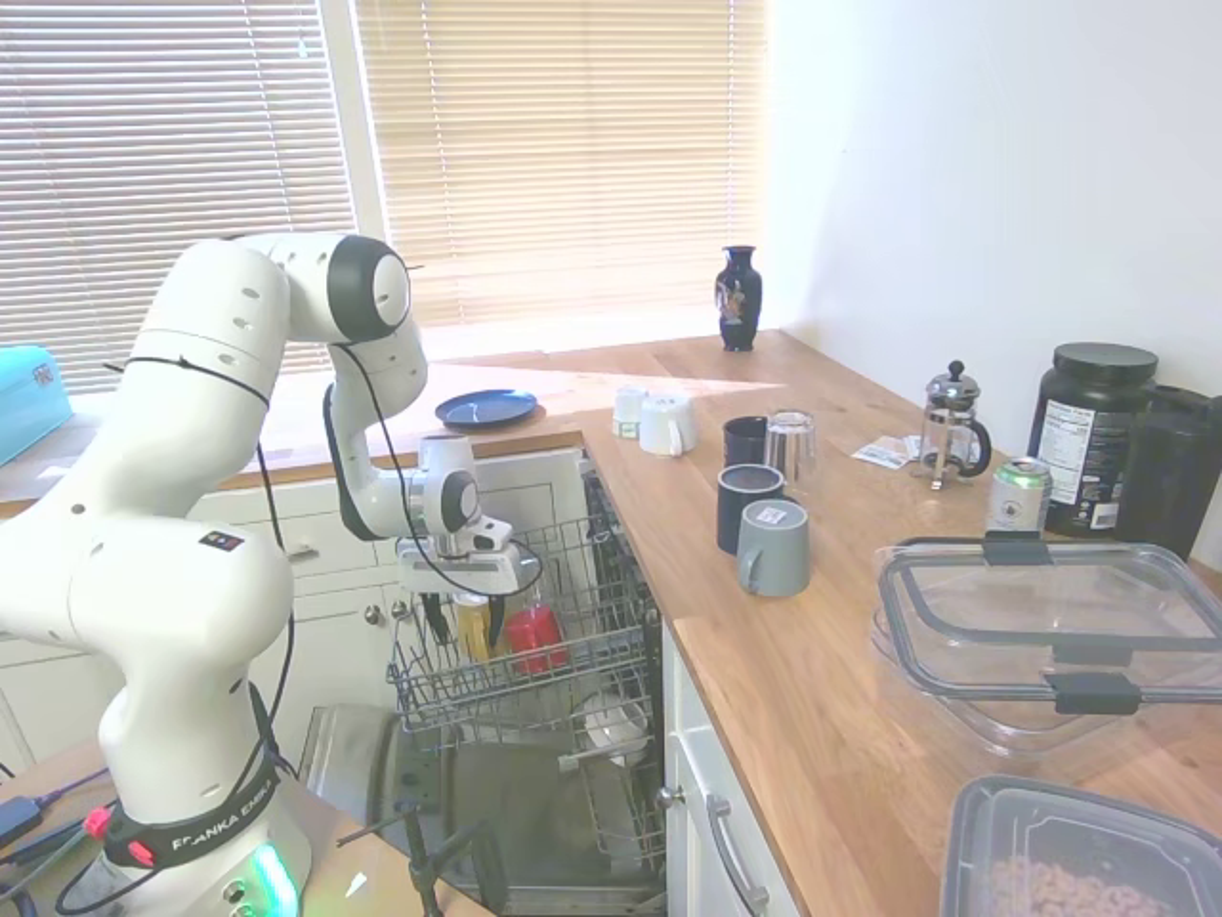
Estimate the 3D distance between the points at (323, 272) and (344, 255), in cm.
2.5
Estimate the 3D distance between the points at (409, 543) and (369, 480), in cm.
18.7
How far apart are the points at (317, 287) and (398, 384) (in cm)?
19.8
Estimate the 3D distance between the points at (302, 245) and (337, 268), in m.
0.049
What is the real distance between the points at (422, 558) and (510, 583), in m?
0.148
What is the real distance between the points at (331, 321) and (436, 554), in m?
0.539
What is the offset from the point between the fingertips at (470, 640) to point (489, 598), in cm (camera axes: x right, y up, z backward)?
3.8, 7.7, 4.2
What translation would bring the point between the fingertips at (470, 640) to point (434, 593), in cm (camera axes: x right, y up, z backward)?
-5.4, 8.2, 2.4
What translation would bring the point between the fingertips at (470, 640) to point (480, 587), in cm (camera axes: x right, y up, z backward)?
2.5, 9.6, 5.2
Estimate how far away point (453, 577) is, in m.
1.176
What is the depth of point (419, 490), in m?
1.024
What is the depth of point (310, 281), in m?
0.697
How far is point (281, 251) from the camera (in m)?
0.707
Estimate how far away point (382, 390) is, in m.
0.878
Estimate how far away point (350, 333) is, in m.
0.721
